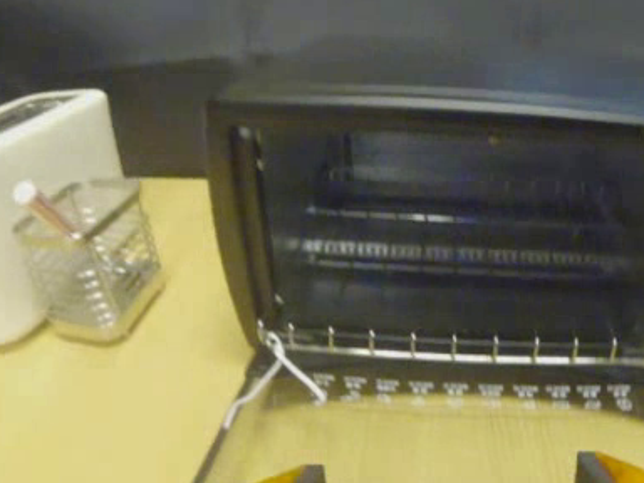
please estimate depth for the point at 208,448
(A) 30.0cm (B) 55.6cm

A

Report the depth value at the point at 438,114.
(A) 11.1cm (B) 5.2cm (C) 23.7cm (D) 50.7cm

C

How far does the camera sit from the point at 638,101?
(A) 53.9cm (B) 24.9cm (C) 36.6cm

B

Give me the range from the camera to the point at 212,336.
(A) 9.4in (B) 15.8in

B

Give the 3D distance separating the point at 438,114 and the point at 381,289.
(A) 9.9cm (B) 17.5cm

B

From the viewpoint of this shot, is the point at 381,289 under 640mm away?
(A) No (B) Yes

B

